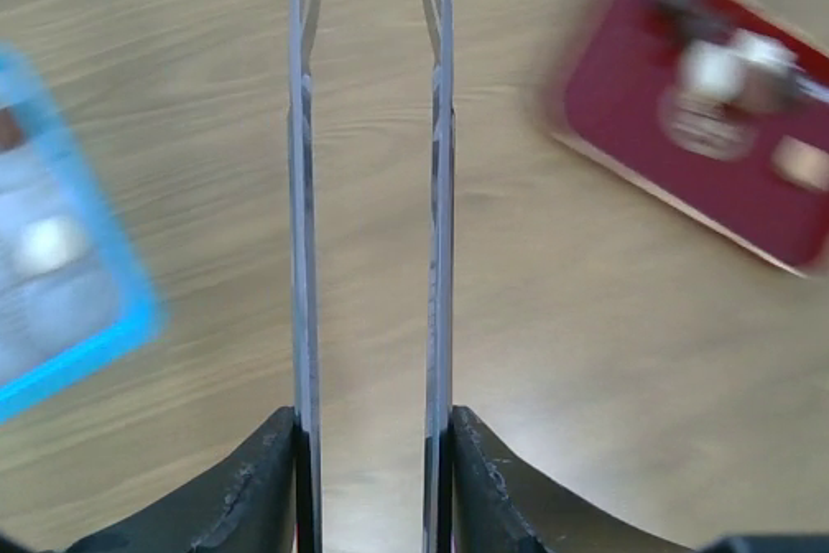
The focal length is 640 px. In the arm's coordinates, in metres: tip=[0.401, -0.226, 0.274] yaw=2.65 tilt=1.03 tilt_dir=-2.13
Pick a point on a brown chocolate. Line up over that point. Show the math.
Brown chocolate: at (0, 125)
Going straight down, the gripper lands at: (330, 432)
Offset right in the picture ~ -0.202 m
Offset up in the picture ~ 0.184 m
Picture right, in the arm's axes = (cos(yaw), sin(yaw)) = (cos(2.65), sin(2.65)) = (-0.882, 0.472)
Picture up, in the arm's axes = (-sin(yaw), cos(yaw)) = (-0.472, -0.882)
Move = offset right * picture right + offset up * picture up = -0.202 * (-0.882, 0.472) + 0.184 * (-0.472, -0.882) = (0.091, -0.258) m
Target = tip + move = (0.401, -0.226) + (0.091, -0.258) = (0.492, -0.484) m
Length of the move = sqrt(0.091**2 + (-0.258)**2) = 0.274 m
Already lined up (within 0.02 m)? 0.274 >= 0.02, so no
